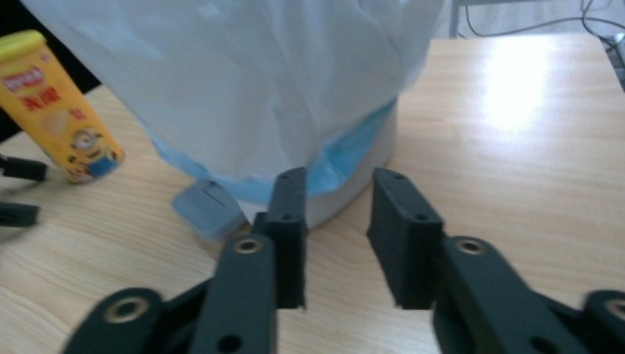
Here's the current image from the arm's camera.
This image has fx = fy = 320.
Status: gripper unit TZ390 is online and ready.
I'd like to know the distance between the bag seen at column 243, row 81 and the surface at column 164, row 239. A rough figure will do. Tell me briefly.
Close to 19 cm.
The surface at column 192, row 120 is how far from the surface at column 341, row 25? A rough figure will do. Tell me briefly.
About 9 cm.
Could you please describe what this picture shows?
A black gripper is held over a light wooden table with a white container lined with a plastic bag, a small grey-blue object beside it, and a yellow snack can at the left.
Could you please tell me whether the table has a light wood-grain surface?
Yes, the table has a light wood-grain surface.
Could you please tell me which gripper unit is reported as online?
The gripper unit reported as online is TZ390.
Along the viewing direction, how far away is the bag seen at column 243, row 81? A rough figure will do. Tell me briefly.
It's roughly 14 cm from the lens.
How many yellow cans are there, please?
One yellow can.
